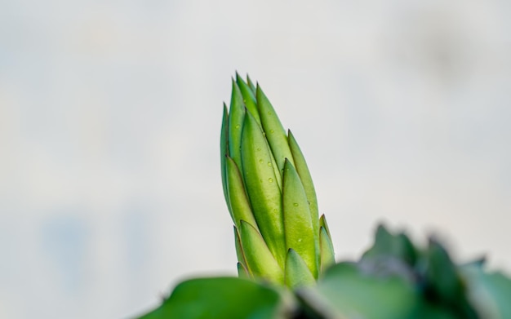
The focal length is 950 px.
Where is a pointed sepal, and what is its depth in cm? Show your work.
Position in the image: (263, 188)
Edges: (246, 112), (282, 268)
Size in the image = √((282 - 246)² + (268 - 112)²) = 160 px
True size ≈ 6.5 cm
Distance from the camera = focal length × true size / size in the image = 950 × 6.5 / 160 = 38.6 cm
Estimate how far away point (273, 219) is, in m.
0.386
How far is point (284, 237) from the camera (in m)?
0.387
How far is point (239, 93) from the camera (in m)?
0.407
